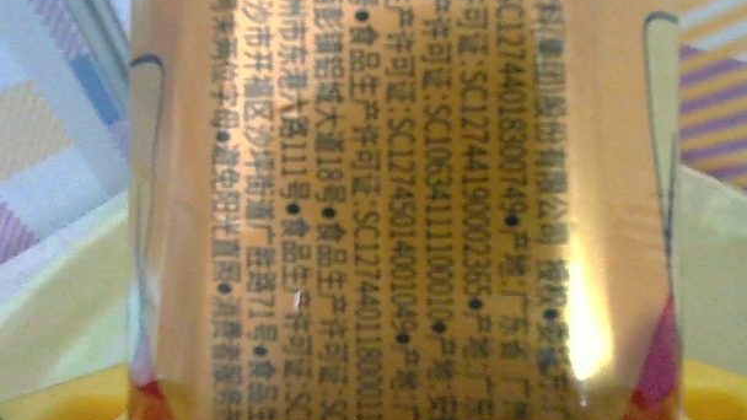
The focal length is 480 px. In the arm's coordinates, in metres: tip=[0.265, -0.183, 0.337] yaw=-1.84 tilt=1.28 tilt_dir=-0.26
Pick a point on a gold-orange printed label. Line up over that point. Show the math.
Gold-orange printed label: at (407, 190)
Going straight down, the gripper lands at: (395, 361)
Offset right in the picture ≈ 0.003 m
Offset up in the picture ≈ -0.004 m
Picture right, in the arm's axes = (cos(yaw), sin(yaw)) = (cos(-1.84), sin(-1.84)) = (-0.266, -0.964)
Picture up, in the arm's axes = (-sin(yaw), cos(yaw)) = (0.964, -0.266)
Move = offset right * picture right + offset up * picture up = 0.003 * (-0.266, -0.964) + (-0.004) * (0.964, -0.266) = (-0.005, -0.002) m
Target = tip + move = (0.265, -0.183) + (-0.005, -0.002) = (0.260, -0.185) m
Length of the move = sqrt((-0.005)^2 + (-0.002)^2) = 0.005 m
Lined up already (within 0.02 m)? 0.005 < 0.02, so yes
